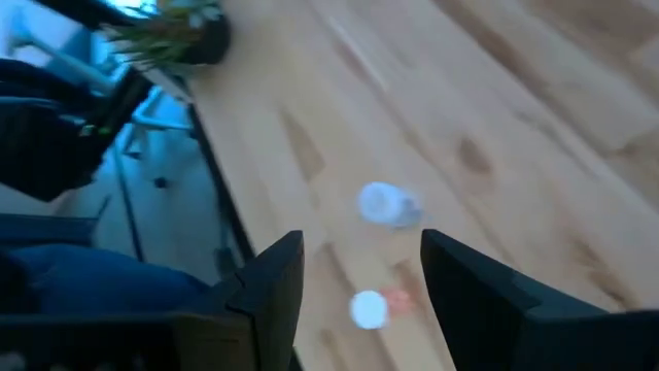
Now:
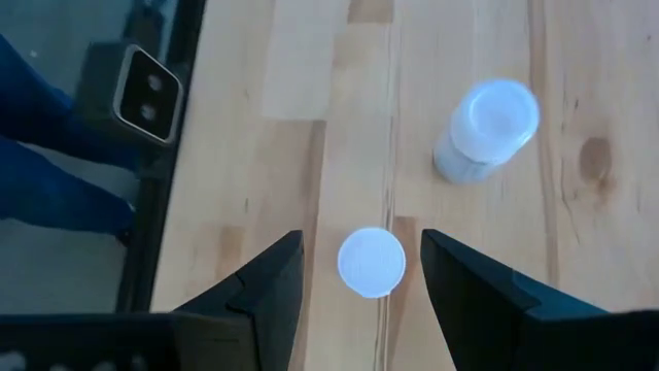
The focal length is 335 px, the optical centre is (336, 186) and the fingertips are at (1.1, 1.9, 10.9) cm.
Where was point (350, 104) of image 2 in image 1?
[338, 223]
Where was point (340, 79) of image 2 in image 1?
[323, 213]
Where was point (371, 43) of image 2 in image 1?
[325, 186]
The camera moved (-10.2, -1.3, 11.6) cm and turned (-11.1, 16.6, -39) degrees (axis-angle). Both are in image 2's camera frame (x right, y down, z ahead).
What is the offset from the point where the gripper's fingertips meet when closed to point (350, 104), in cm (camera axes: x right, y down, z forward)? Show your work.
Match in image 1: (338, 223)
Lens distortion: small
Without the rotation = (338, 223) rotated by (11.1, -16.6, 39) degrees = (242, 122)
Shift in x = 242 − 350 = -108 px
Pixels from centre = 242 − 336 = -94 px
Depth = (focal length × move right − pixels from centre × move ahead) / shift = (335 × (-10.2) − (-94) × 11.6) / (-108) = (-3417 − (-1090.4)) / (-108) = -2326.6 / (-108) = 21.5 cm
Right of the camera = (x − centre x) × depth / focal length = (350 − 336) × 21.5 / 335 = 0.9 cm
Down from the camera = (y − centre y) × depth / focal length = (104 − 186) × 21.5 / 335 = -5.3 cm
From the fingertips = (right, down, depth) − fingertips = (0.9, -5.3, 21.5) − (1.1, 1.9, 10.9) = (-0.2, -7.2, 10.6) cm
Between the fingers? no
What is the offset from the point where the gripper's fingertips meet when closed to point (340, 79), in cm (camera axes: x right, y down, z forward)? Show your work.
Match in image 1: (323, 213)
Lens distortion: small
Without the rotation = (323, 213) rotated by (11.1, -16.6, 39) degrees = (236, 103)
Shift in x = 236 − 340 = -104 px
Pixels from centre = 236 − 336 = -100 px
Depth = (focal length × move right − pixels from centre × move ahead) / shift = (335 × (-10.2) − (-100) × 11.6) / (-104) = (-3417 − (-1160)) / (-104) = -2257 / (-104) = 21.7 cm
Right of the camera = (x − centre x) × depth / focal length = (340 − 336) × 21.7 / 335 = 0.3 cm
Down from the camera = (y − centre y) × depth / focal length = (79 − 186) × 21.7 / 335 = -6.9 cm
From the fingertips = (right, down, depth) − fingertips = (0.3, -6.9, 21.7) − (1.1, 1.9, 10.9) = (-0.8, -8.8, 10.8) cm
Between the fingers? no
